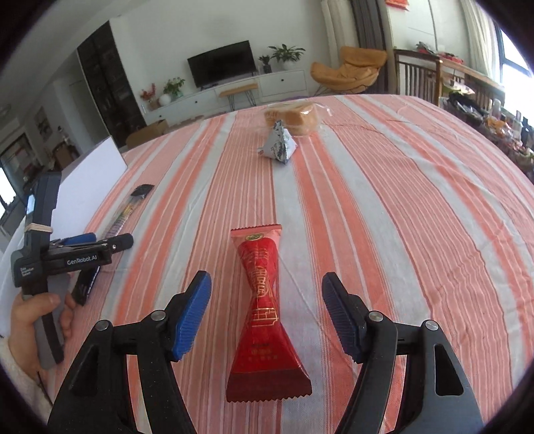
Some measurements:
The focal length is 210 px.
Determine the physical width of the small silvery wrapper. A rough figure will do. 4 cm
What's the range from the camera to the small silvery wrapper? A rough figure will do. 25 cm
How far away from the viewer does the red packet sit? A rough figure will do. 8 cm
